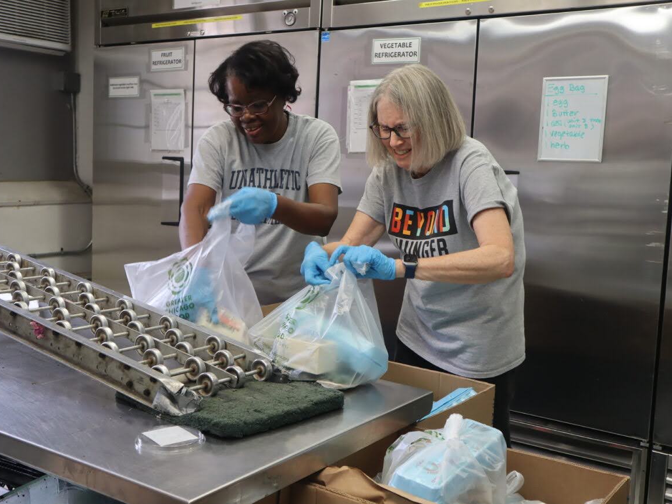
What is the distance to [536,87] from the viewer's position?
2.50m

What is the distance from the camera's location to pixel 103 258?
3.71m

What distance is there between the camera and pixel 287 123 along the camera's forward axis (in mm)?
1965

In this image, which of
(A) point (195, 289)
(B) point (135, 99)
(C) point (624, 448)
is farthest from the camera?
(B) point (135, 99)

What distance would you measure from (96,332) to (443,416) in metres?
0.64

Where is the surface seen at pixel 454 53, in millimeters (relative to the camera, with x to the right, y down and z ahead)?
(451, -756, 2640)

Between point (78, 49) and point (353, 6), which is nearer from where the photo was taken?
point (353, 6)

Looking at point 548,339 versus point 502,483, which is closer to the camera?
point 502,483

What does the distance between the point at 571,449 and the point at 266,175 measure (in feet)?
4.98

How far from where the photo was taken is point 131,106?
352 centimetres

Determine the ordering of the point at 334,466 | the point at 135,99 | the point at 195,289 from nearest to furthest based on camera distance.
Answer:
1. the point at 334,466
2. the point at 195,289
3. the point at 135,99

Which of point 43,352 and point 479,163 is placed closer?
point 43,352

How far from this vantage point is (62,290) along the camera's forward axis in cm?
143

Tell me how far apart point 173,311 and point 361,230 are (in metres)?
0.57

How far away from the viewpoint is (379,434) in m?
1.13

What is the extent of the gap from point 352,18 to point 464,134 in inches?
55.5

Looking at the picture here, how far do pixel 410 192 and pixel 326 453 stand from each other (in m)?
0.86

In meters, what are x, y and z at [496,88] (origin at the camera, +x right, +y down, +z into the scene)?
(0.60, -0.61, 2.58)

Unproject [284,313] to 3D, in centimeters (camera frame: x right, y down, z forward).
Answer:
(-10, 12, 137)

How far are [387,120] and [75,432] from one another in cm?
96

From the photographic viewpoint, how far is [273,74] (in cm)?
181

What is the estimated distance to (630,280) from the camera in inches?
93.8

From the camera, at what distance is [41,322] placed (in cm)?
116
